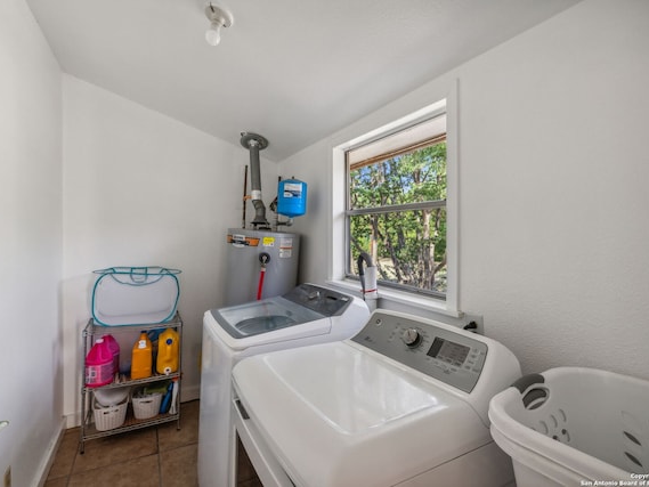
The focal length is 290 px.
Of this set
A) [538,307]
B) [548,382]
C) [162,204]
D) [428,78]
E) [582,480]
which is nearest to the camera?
[582,480]

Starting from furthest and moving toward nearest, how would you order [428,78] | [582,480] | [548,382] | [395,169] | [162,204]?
[162,204] → [395,169] → [428,78] → [548,382] → [582,480]

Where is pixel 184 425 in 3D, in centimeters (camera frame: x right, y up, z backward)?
(-102, -133, -204)

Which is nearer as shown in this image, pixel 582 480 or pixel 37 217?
pixel 582 480

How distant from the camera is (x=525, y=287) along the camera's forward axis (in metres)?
1.04

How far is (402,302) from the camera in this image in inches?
59.2

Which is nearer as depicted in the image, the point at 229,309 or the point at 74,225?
the point at 229,309

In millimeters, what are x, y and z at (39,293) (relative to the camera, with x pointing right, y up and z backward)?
(-1602, -282, -1540)

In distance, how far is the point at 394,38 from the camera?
1158mm

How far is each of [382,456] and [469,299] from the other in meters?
0.82

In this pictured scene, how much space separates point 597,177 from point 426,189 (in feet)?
2.55

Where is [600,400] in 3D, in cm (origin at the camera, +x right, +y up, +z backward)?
(70, -40, -75)

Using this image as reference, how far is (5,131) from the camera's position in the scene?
114 cm

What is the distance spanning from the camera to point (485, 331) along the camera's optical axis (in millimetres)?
1155

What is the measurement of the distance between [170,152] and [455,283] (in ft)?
7.58

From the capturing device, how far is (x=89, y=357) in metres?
1.77

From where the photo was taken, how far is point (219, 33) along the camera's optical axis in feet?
4.15

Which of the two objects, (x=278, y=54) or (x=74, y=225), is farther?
(x=74, y=225)

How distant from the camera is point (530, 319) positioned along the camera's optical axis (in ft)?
3.36

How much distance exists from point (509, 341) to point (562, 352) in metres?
0.16

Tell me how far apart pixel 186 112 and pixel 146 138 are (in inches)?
16.0

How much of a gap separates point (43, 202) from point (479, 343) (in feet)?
7.50

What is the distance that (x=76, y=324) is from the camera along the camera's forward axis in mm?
1996
